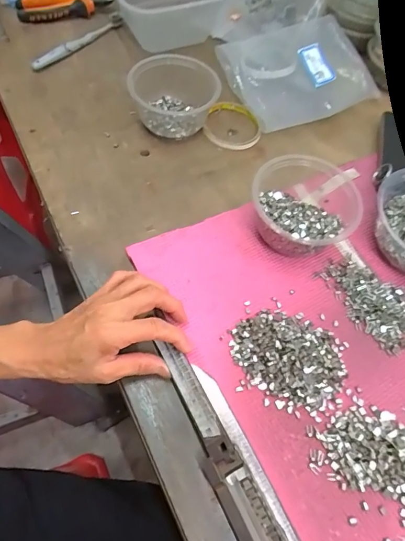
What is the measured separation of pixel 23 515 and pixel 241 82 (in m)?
0.60

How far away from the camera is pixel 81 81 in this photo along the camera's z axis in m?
0.56

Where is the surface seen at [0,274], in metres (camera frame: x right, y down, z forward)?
(-0.512, 0.010, 1.011)

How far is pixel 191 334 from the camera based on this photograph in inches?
15.36

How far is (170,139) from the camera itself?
1.730ft

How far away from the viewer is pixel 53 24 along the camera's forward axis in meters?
0.62

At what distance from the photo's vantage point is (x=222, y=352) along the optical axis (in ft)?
1.27

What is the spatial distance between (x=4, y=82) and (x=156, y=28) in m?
0.23

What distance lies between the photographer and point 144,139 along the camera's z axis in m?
0.53

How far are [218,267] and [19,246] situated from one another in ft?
2.04

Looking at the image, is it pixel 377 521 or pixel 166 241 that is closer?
pixel 377 521

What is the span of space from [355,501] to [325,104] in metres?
0.50

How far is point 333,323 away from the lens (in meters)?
0.41

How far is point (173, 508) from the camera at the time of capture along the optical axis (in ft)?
1.08

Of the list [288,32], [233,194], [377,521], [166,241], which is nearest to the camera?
[377,521]

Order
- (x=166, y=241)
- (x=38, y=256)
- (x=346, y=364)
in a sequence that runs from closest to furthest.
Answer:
(x=346, y=364)
(x=166, y=241)
(x=38, y=256)

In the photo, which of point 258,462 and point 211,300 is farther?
point 211,300

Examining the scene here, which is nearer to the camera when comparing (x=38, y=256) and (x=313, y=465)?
(x=313, y=465)

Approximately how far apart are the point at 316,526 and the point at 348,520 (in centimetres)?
2.7

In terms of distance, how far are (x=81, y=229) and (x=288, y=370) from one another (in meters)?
0.27

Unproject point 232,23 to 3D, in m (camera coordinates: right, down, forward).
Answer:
(0.051, -0.427, 0.690)

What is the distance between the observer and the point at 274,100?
571 millimetres

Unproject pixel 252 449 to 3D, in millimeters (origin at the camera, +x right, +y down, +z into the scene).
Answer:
(43, 155, 345)
